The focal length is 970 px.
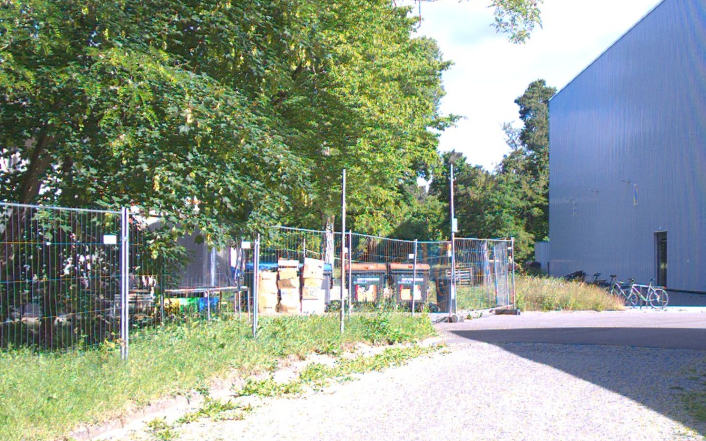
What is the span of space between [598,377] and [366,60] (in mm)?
15362

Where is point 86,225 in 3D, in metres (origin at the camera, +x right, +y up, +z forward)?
(-3.27, -0.06, 12.18)

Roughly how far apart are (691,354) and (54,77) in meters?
10.4

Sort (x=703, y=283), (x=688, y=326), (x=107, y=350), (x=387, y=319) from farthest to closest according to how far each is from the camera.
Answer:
(x=703, y=283)
(x=688, y=326)
(x=387, y=319)
(x=107, y=350)

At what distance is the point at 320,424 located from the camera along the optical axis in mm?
8947

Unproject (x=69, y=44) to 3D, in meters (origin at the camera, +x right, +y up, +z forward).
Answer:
(-3.63, 2.16, 12.81)

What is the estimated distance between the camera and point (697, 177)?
4435cm

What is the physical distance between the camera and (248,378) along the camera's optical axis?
38.9 feet

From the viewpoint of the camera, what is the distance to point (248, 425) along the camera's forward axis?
29.7 feet

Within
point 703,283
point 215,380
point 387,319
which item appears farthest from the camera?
point 703,283

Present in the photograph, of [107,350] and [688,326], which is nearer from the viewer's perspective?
[107,350]

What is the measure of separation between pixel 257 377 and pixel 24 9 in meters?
5.08

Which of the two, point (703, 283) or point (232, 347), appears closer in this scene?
point (232, 347)

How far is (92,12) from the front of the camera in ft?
40.2

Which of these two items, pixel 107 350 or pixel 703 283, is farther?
pixel 703 283

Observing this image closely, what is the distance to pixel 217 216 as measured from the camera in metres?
14.2

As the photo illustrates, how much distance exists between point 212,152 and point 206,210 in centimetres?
71

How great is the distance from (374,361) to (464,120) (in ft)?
56.3

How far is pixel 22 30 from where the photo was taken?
12076mm

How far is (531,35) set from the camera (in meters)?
14.7

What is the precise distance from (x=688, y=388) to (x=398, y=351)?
5.44 meters

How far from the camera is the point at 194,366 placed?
37.3 ft

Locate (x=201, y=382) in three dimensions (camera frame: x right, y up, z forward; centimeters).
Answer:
(-175, -179, 1125)
